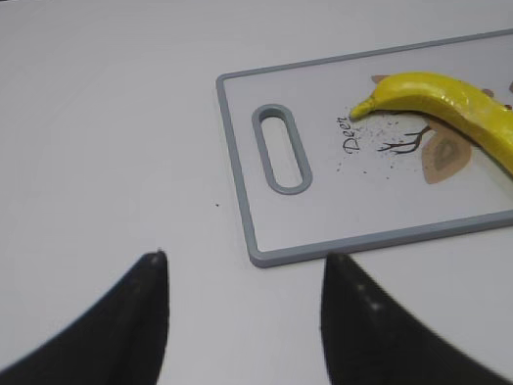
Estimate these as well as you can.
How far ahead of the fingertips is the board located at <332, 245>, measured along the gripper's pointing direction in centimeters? 23.0
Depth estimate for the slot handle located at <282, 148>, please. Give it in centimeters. 45.0
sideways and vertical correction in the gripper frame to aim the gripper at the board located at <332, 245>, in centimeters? right 7.2, down 12.1
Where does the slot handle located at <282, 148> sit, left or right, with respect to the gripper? right
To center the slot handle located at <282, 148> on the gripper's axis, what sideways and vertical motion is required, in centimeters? right 3.9, down 7.3
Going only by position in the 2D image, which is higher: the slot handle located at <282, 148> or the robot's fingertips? the slot handle located at <282, 148>
